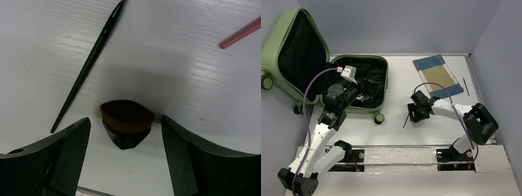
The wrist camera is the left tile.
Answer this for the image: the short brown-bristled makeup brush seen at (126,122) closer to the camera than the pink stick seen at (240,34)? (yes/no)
no
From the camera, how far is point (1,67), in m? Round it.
0.15 m
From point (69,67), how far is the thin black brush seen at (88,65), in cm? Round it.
2 cm
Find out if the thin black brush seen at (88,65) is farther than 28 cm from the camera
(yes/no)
no
